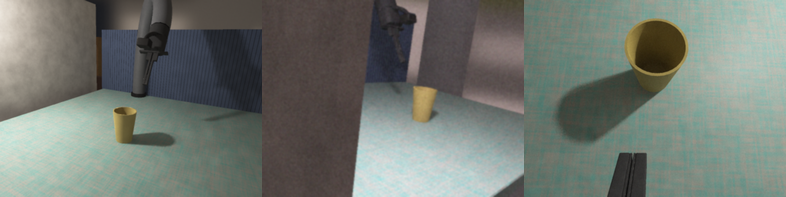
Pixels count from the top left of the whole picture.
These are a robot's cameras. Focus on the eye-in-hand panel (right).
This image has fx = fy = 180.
How far is the cup from the end effector fingertips? Answer: About 18.5 centimetres.
